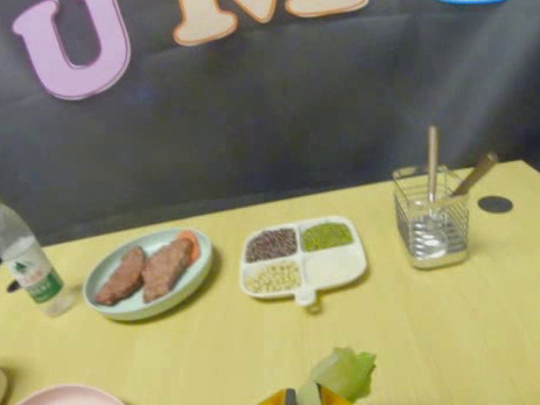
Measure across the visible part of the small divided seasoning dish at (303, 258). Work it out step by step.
Physical span ≈ 16.9 cm
Edges: (240, 273), (364, 253)
Apparent span = √((364 - 240)² + (273 - 253)²) = 126 px
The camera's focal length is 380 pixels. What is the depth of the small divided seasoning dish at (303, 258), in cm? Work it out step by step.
Distance from the camera = focal length × physical span / apparent span = 380 × 16.9 / 126 = 51.0 cm
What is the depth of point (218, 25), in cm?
60.4
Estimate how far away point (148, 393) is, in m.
0.355
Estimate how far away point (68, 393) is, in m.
0.328
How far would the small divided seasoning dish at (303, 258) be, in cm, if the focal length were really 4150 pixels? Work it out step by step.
Distance from the camera = focal length × physical span / apparent span = 4150 × 16.9 / 126 = 556.6 cm
